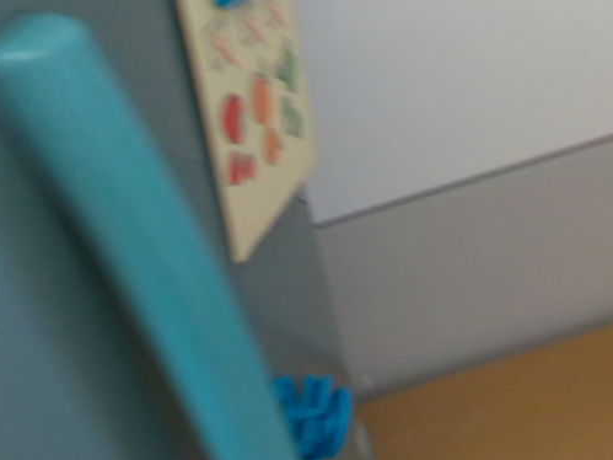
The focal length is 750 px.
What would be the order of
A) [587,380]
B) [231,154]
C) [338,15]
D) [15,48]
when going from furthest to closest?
1. [587,380]
2. [338,15]
3. [231,154]
4. [15,48]

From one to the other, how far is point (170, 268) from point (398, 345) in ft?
1.449

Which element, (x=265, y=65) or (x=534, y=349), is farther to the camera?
(x=534, y=349)

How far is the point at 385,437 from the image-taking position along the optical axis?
542mm

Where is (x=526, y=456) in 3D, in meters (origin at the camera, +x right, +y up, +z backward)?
(0.146, -0.150, -0.501)

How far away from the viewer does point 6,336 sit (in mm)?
145

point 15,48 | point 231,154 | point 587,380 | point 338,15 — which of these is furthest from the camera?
point 587,380

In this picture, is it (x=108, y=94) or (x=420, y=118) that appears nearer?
(x=108, y=94)

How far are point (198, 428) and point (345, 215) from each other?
345mm

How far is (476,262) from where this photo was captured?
1.765ft

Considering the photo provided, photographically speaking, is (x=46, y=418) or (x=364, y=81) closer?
(x=46, y=418)

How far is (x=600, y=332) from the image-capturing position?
22.54 inches

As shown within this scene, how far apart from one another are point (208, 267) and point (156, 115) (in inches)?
1.94

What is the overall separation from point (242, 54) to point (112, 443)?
12.6 cm

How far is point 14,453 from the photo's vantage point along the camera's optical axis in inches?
6.48

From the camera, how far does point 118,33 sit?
17.4 centimetres

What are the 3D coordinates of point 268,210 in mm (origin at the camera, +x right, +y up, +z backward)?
(-13, 6, -249)

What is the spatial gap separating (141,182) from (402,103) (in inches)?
13.47

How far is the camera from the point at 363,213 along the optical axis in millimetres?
508

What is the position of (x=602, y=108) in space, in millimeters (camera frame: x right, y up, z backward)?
(186, 76, -481)

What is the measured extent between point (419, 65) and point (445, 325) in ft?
0.677

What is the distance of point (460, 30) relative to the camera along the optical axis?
0.448m

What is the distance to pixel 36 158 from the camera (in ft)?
0.443
